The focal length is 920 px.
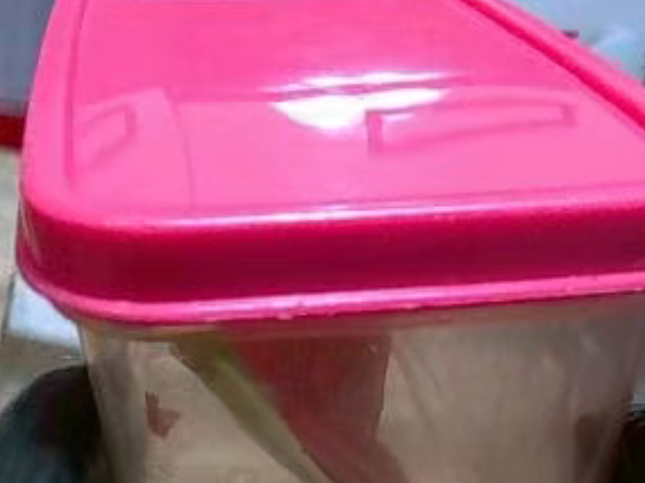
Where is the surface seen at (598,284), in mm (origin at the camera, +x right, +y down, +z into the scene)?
(22, 4, 72)

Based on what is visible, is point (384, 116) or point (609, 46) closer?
point (384, 116)

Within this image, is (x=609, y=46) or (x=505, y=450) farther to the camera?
(x=609, y=46)

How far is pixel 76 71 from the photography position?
0.108m

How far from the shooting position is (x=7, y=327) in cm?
46.4

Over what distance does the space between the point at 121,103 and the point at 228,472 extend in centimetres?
4.0

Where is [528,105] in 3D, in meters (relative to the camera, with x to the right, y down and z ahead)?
(0.022, -0.014, 0.101)

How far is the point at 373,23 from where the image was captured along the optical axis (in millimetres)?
129

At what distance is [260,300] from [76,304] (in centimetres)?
1.4

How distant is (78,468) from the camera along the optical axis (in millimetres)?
77

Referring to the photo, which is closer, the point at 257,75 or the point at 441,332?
the point at 441,332

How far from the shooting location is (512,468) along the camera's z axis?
8.6cm

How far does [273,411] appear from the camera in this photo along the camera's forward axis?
0.258 feet

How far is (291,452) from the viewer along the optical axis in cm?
8.2

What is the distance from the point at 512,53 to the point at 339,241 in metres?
0.062

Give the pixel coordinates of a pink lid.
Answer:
[357, 153]

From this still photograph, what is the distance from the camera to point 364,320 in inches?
2.75
